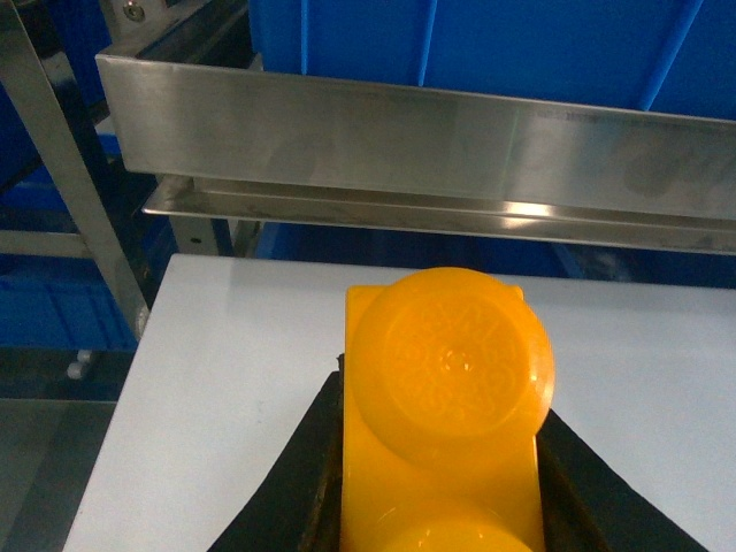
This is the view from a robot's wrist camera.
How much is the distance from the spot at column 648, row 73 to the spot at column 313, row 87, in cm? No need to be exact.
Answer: 19
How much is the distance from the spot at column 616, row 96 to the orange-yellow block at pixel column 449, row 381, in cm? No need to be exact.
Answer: 28
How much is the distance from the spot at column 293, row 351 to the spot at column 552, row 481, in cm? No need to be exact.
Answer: 29
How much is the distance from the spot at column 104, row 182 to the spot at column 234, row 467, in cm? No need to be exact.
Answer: 33
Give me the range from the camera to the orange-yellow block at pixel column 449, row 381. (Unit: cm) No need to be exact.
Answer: 6
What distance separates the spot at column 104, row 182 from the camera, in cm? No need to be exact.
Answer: 46
